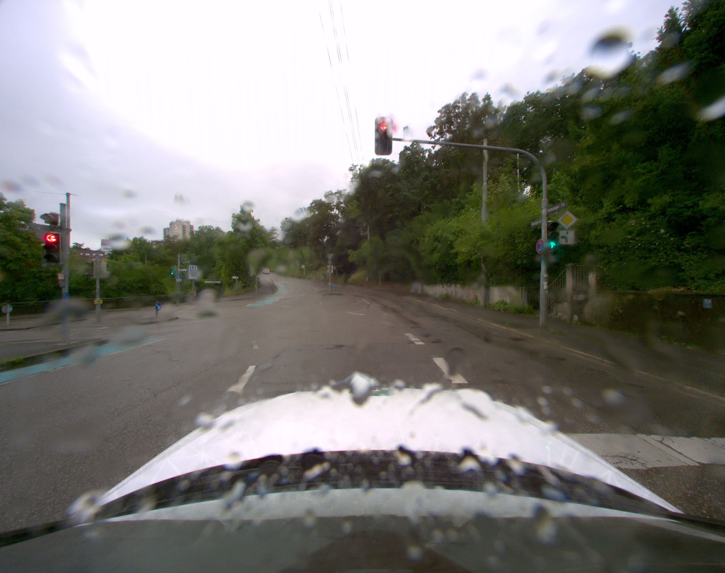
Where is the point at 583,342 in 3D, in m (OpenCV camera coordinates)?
(5.24, 1.38, 6.57)

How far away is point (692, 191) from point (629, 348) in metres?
4.60

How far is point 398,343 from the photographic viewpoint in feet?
22.6

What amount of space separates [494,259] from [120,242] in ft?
278

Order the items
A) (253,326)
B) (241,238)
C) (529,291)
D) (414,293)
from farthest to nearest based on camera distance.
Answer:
(241,238) > (414,293) > (529,291) > (253,326)

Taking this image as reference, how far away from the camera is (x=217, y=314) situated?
1506 cm

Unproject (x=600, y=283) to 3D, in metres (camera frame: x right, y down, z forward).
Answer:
(7.21, -0.05, 8.38)

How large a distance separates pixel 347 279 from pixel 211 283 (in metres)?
31.4

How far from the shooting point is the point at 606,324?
806 centimetres

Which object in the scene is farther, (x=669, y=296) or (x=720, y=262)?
(x=669, y=296)

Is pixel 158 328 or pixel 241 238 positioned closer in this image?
pixel 158 328

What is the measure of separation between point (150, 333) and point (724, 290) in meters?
15.9

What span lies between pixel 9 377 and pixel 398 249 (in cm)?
2274

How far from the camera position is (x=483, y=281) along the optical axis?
596 inches

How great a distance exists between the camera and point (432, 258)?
66.3ft

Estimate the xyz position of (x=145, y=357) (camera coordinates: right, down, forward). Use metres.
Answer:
(-5.18, 1.66, 6.32)

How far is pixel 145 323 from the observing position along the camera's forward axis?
12467mm

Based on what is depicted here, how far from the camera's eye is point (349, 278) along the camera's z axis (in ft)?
152

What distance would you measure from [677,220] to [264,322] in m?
13.1

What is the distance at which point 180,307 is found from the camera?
67.8 feet

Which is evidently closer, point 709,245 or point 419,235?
point 709,245

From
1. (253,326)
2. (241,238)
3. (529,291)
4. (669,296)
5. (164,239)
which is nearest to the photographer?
(669,296)

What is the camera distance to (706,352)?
548 cm
